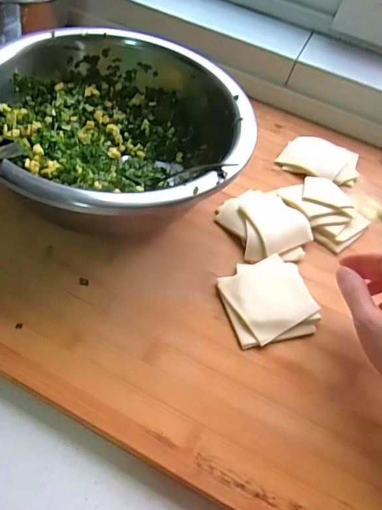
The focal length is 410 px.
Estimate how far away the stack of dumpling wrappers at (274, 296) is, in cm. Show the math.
Edge pixels: (271, 255), (302, 336)
True size ≈ 7.7 cm
Size in pixels = √((302 - 271)² + (336 - 255)²) = 87 px
Depth = focal length × true size / size in pixels = 410 × 7.7 / 87 = 36.3 cm
